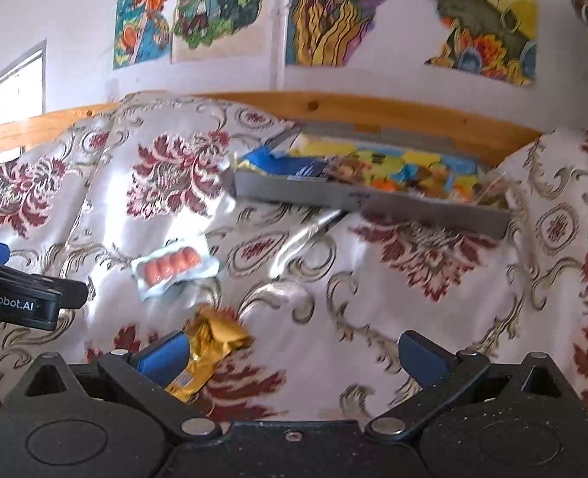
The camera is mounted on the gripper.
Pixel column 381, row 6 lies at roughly 20 inches from the camera.
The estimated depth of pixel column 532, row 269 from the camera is 11 inches.
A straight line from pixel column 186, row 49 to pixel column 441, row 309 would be 31 inches long.
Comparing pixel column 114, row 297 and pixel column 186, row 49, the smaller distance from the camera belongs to pixel column 114, row 297.
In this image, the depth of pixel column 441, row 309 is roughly 11 inches.
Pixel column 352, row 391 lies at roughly 8 inches from the camera.
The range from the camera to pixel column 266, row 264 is 12 inches.
